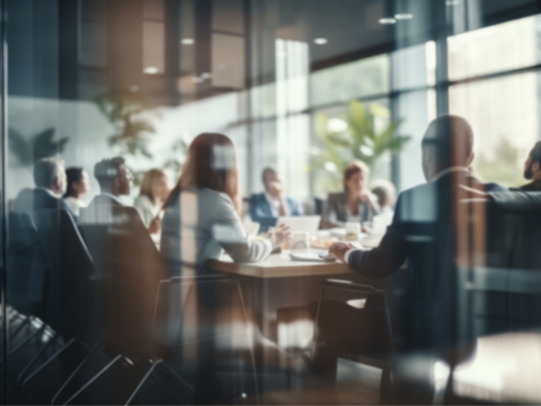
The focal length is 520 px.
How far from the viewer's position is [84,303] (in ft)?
7.41

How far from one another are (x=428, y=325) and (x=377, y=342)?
22 centimetres

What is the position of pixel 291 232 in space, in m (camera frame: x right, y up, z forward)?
(0.10, -0.14, 2.37)

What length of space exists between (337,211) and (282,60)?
210cm

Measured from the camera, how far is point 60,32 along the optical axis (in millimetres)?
2190

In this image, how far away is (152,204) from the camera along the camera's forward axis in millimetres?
2091

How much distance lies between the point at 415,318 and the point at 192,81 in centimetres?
131

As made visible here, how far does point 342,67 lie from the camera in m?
3.21

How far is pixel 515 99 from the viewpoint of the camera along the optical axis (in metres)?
2.04

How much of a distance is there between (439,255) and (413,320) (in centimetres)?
28

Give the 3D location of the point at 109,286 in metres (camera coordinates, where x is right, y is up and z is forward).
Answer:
(-0.68, -0.35, 2.21)

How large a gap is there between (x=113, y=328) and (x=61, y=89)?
3.34 ft

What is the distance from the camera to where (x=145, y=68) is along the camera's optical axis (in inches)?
82.4

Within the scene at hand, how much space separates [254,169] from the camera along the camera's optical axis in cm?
218

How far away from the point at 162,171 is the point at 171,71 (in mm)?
402

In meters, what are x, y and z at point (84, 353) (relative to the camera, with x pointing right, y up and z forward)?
(-0.80, -0.65, 2.28)

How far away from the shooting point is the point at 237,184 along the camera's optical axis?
219cm

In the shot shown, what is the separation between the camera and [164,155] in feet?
6.83
